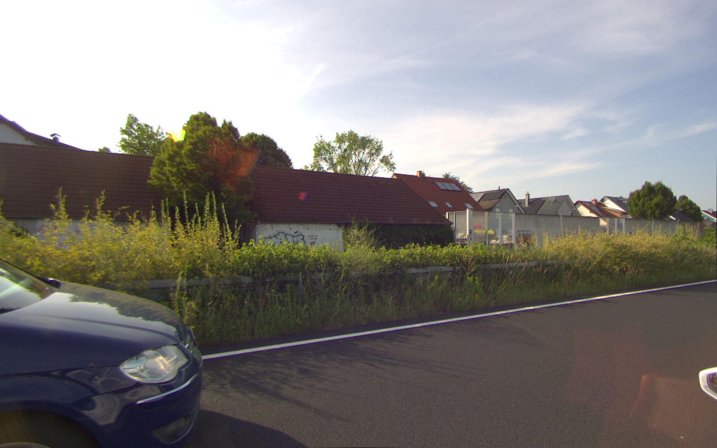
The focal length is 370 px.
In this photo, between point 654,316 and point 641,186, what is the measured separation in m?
62.0

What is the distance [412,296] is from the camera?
6918 millimetres

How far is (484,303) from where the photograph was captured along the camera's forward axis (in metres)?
7.34

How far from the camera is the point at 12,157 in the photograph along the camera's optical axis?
64.8ft

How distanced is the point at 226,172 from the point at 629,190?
61084mm

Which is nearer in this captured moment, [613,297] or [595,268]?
[613,297]

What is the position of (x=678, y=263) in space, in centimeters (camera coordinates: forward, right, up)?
(1280, 1103, -123)

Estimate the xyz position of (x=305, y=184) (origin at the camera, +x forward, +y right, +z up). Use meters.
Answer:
(27.83, -4.20, 3.09)

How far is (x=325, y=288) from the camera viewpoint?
21.5ft

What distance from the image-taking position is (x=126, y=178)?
71.6 ft

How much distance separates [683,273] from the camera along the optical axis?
12.1 metres

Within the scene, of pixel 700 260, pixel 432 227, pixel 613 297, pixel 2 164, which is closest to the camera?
pixel 613 297

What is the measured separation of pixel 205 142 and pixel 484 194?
43.3m

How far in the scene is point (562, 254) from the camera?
34.3 ft

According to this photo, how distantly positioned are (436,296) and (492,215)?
159 feet

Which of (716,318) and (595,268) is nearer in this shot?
(716,318)

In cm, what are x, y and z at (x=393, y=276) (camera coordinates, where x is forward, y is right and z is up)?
(738, 64, -97)

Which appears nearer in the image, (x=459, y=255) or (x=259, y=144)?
(x=459, y=255)

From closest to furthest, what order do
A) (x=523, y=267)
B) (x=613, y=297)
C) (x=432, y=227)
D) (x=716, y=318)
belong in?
(x=716, y=318) → (x=613, y=297) → (x=523, y=267) → (x=432, y=227)

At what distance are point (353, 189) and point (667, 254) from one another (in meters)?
20.9

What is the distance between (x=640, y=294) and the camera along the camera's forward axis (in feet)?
27.9

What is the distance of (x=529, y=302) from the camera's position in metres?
7.33

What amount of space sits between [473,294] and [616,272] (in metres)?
5.95
